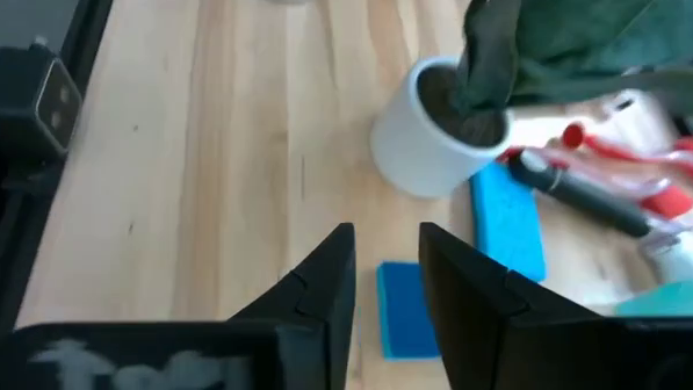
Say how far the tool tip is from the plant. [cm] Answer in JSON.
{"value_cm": 16.9}

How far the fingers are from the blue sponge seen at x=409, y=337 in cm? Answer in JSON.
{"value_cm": 17.2}

